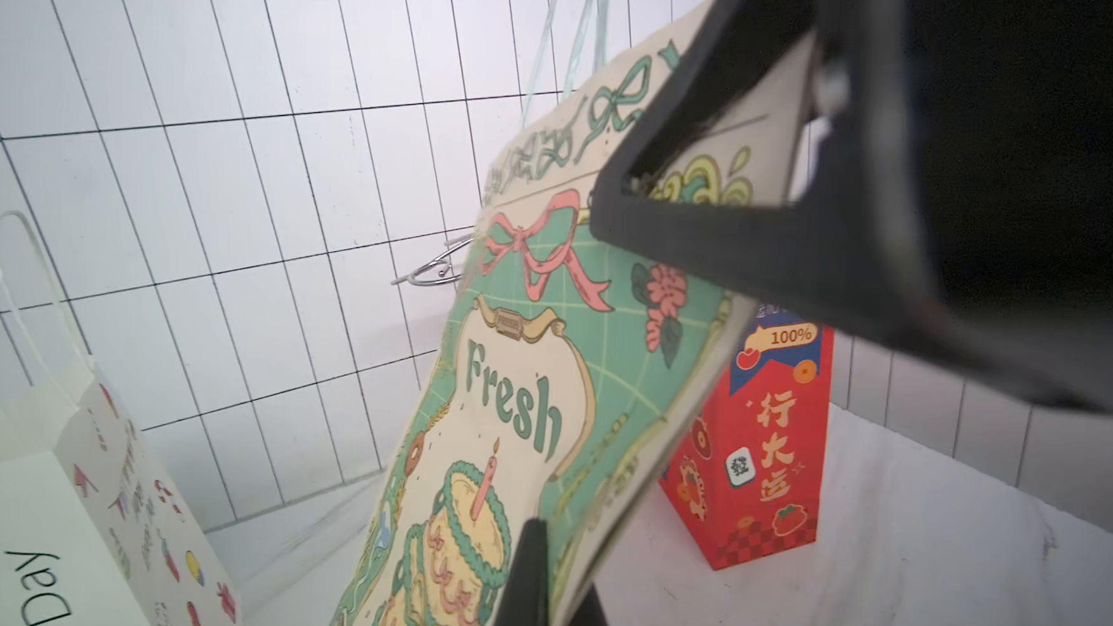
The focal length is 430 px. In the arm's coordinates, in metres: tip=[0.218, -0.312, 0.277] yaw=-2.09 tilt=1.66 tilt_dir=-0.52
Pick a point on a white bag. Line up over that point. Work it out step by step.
White bag: at (60, 566)
Going straight down, the gripper lands at: (535, 536)
Offset right in the image ≈ -0.248 m
Offset up in the image ≈ 0.082 m (measured parallel to the ground, though from here the point appears below the landing spot)
Image right, in the arm's axes = (cos(yaw), sin(yaw)) = (cos(-2.09), sin(-2.09)) = (-0.496, -0.868)
Image up, in the arm's axes = (-sin(yaw), cos(yaw)) = (0.868, -0.496)
Move = offset right × image right + offset up × image up = -0.248 × (-0.496, -0.868) + 0.082 × (0.868, -0.496) = (0.194, 0.175) m
Goal = tip + move = (0.218, -0.312) + (0.194, 0.175) = (0.412, -0.137) m
Distance to move = √(0.194² + 0.175²) = 0.261 m
Lined up to begin with (within 0.02 m)? 0.261 ≥ 0.02, so no
